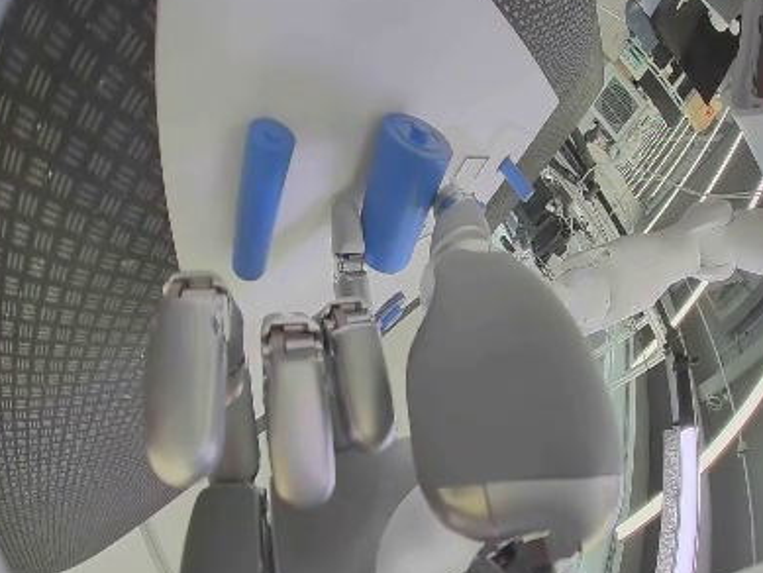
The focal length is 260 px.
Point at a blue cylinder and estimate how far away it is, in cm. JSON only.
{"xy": [267, 148], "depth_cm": 6.4}
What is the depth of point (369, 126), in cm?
10.8
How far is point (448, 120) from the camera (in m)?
0.146
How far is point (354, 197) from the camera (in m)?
0.136
